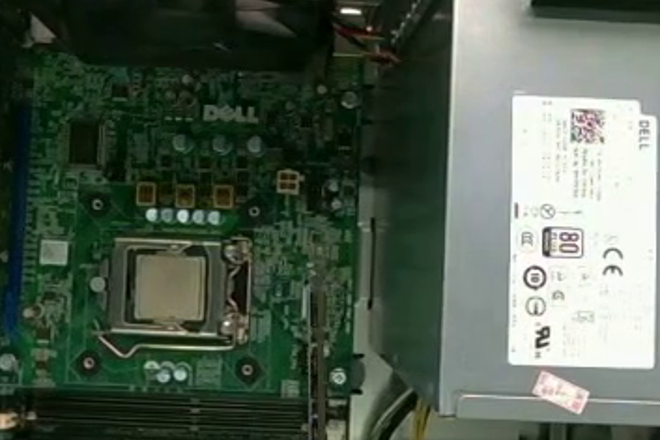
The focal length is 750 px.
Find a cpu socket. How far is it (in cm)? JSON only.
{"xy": [174, 287], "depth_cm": 34.7}
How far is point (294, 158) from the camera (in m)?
0.356
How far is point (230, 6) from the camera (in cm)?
25.0
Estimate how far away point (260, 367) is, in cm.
35.1
